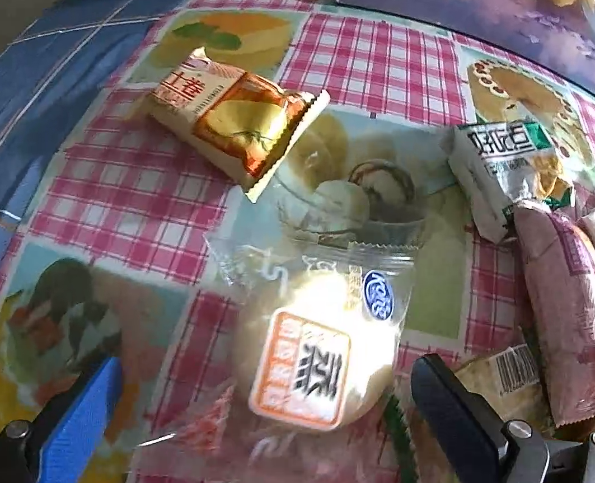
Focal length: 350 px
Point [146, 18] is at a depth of 262 millimetres.
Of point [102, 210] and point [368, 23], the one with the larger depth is point [368, 23].
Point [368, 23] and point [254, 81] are 154 millimetres apart.
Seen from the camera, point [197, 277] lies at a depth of 151 millimetres.
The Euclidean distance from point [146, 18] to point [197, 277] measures 281 millimetres.
